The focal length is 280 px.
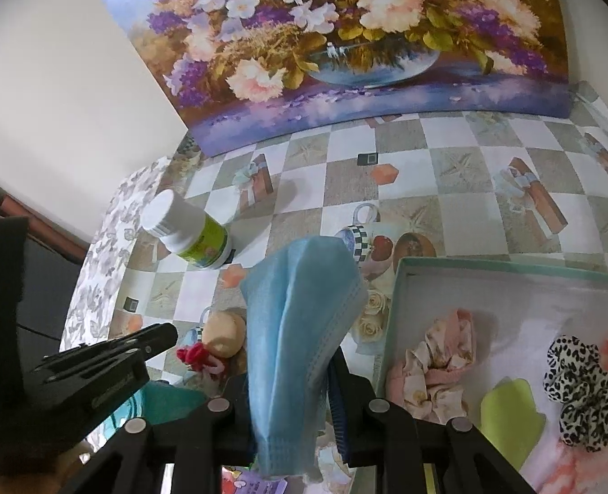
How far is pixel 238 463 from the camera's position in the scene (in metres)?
0.06

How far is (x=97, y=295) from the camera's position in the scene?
1.427ft

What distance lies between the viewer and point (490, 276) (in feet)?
0.62

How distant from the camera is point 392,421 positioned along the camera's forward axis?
6.4 cm

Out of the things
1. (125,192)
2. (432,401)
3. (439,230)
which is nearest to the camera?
(432,401)

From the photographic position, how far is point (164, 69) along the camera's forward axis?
1.071ft

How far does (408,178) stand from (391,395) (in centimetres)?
21.2

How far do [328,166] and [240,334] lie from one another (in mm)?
218

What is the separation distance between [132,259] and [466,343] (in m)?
0.44

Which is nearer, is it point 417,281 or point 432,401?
point 432,401

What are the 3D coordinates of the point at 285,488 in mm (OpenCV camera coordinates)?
(-13, 196, 162)

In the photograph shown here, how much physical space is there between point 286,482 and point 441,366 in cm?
15.8

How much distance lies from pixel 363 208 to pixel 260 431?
24.4 cm

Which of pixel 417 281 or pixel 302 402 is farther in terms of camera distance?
pixel 417 281

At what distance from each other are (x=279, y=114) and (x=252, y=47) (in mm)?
111

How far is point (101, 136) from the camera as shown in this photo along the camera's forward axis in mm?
536

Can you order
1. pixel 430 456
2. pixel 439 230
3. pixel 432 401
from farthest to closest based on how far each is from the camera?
pixel 439 230
pixel 432 401
pixel 430 456

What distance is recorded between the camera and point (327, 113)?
0.36 metres

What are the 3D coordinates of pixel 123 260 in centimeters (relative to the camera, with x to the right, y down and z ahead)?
(-33.6, 1.6, 43.8)

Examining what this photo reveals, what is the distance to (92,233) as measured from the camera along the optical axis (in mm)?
1043

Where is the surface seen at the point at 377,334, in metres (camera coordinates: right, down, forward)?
(0.062, 0.071, 0.215)

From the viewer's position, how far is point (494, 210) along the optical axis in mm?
219

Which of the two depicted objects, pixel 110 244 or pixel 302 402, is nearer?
pixel 302 402
